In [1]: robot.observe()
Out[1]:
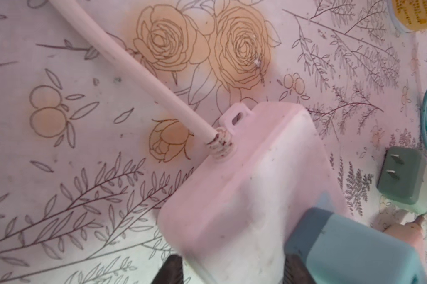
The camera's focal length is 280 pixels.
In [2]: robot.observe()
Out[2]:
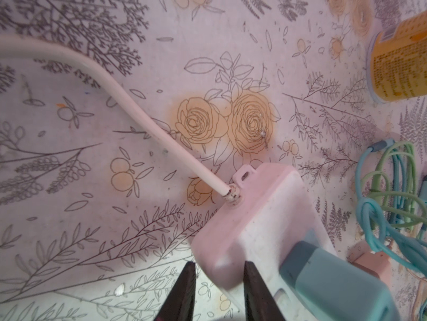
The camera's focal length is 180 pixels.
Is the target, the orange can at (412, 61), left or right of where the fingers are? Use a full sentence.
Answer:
To line up with the orange can at (412, 61), the gripper must shift right.
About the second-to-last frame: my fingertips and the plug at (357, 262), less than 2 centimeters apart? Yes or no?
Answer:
no
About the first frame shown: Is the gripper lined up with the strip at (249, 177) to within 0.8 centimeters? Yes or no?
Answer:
no
